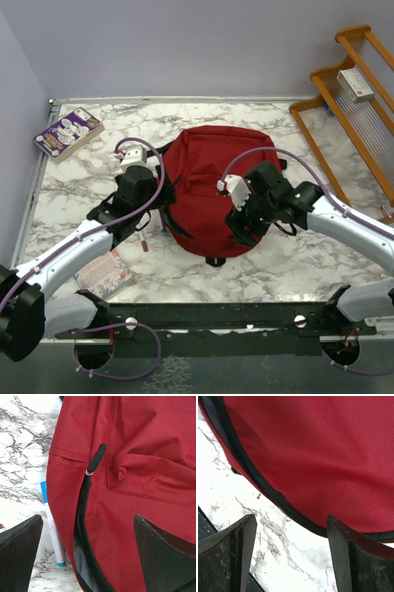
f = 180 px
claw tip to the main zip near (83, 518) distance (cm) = 7
